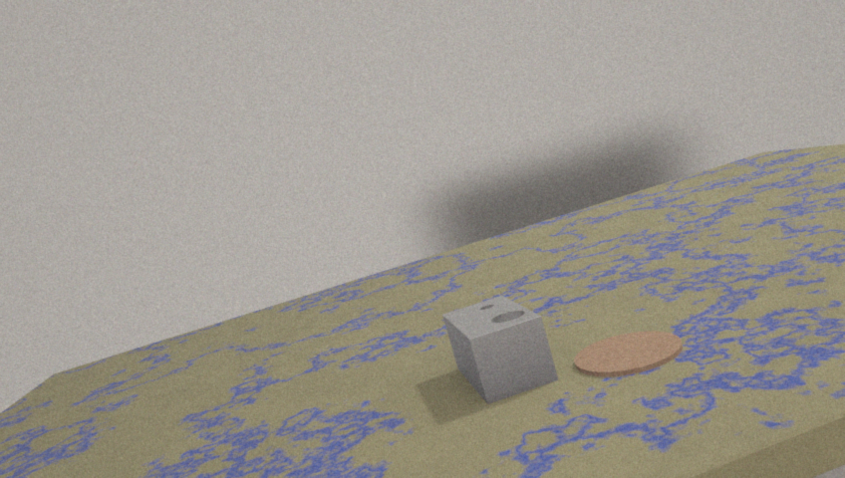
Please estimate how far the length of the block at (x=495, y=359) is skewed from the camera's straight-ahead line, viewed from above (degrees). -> 8
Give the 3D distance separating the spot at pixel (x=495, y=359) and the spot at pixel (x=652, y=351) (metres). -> 0.12
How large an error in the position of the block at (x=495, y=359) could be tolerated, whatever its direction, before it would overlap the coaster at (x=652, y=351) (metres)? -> 0.02
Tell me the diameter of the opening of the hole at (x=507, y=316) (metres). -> 0.03
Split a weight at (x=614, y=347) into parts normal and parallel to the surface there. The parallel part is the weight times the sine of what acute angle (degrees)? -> 0
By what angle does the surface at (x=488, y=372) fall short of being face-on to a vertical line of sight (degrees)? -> 90
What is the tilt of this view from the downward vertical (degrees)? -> 84
